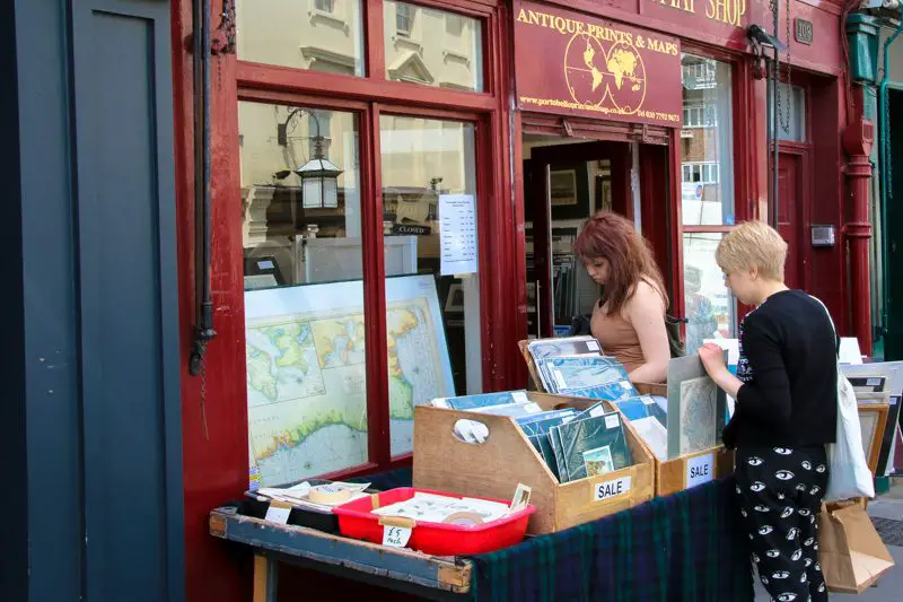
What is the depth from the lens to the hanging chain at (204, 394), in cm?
358.2
